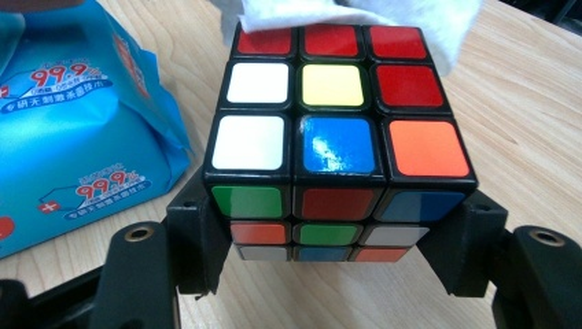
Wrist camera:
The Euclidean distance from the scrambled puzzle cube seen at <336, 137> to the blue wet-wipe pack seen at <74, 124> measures 11.2 centimetres.
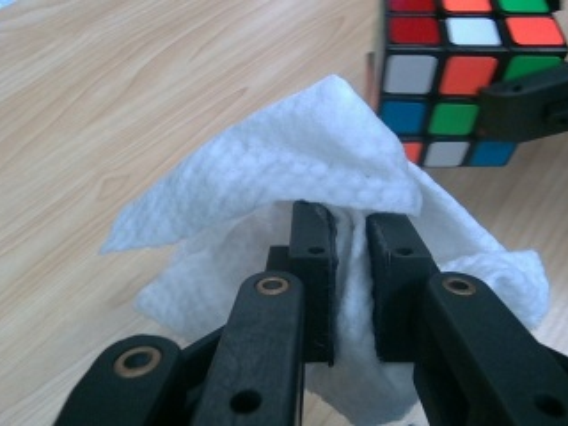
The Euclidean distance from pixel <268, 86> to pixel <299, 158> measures 16.7 centimetres.
